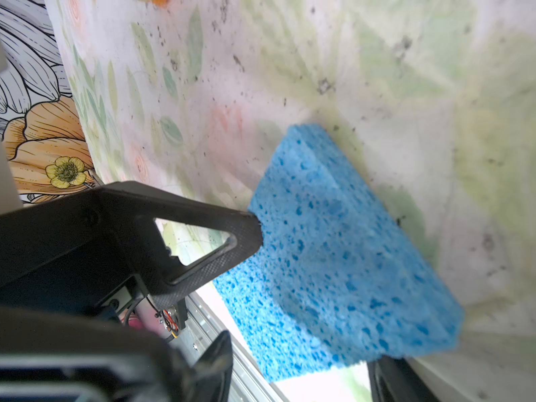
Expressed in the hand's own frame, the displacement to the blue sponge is 0.015 meters to the right, 0.027 meters up and 0.003 meters back.
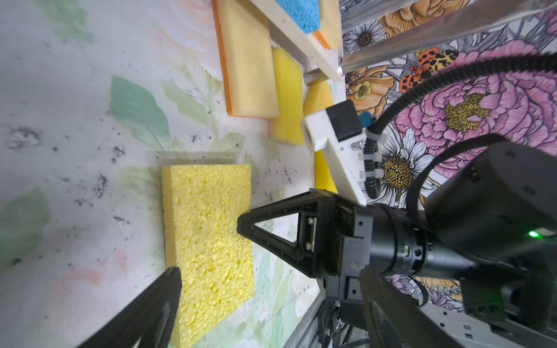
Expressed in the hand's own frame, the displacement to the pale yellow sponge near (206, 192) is 0.050 meters to the left, 0.002 meters up and 0.068 meters forward.
